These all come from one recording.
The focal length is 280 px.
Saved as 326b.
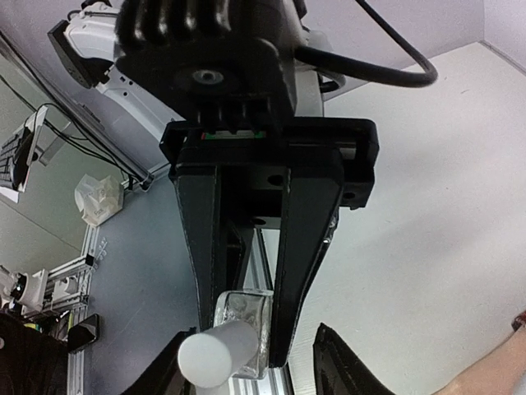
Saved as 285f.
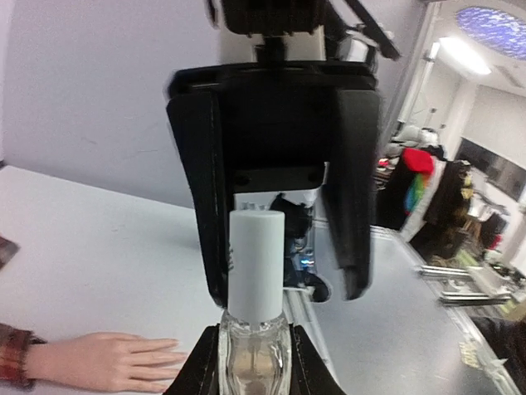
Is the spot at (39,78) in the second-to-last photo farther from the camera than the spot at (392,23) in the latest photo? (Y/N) N
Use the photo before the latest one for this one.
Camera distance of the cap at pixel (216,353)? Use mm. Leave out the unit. 66
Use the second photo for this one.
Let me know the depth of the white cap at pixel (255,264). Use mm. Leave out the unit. 76
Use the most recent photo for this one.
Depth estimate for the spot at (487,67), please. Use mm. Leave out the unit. 3055
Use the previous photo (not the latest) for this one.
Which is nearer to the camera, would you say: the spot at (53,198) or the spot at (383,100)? spot at (383,100)
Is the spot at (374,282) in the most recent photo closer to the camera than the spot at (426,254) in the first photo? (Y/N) N
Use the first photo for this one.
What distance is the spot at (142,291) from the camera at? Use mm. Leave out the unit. 561
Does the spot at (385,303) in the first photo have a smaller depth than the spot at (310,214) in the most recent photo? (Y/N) Y
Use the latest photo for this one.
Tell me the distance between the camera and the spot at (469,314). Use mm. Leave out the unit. 621
